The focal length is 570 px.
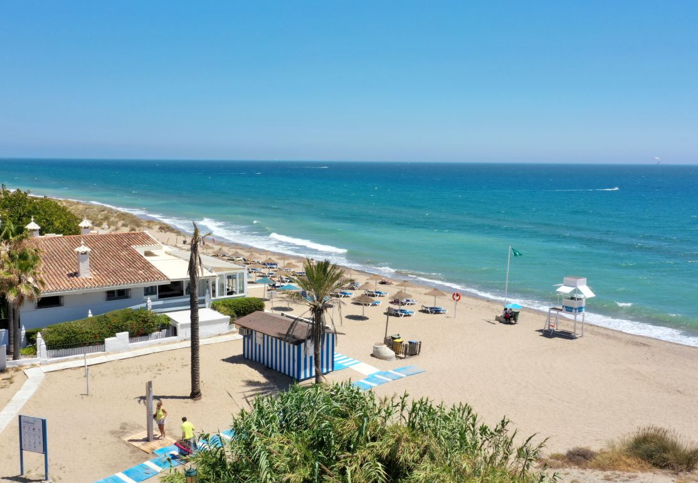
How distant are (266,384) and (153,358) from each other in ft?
16.2

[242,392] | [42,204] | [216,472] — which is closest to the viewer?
[216,472]

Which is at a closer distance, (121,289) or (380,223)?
(121,289)

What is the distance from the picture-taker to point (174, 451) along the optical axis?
14.0 meters

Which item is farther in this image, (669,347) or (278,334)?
(669,347)

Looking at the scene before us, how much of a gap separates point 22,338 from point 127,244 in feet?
24.8

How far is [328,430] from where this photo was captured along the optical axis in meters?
9.33

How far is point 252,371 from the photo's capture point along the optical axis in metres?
20.4

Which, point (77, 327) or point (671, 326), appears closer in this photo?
point (77, 327)

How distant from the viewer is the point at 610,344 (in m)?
28.0

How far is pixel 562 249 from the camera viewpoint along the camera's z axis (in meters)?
56.5

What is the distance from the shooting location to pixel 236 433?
10084mm

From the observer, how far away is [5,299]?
2078 centimetres

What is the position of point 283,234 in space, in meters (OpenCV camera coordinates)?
(-7.78, -0.84, 67.14)

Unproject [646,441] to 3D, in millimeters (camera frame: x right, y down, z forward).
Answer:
(7681, 5179, 14492)

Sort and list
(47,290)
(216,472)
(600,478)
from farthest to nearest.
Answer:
(47,290)
(600,478)
(216,472)

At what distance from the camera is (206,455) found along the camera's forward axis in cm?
1006

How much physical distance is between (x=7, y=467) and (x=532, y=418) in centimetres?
1446

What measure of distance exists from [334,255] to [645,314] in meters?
27.2

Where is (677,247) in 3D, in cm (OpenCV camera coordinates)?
(3433, 63, 5860)

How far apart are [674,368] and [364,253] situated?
3314 centimetres

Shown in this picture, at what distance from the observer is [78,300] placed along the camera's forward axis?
23.7 m

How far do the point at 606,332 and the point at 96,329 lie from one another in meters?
25.4
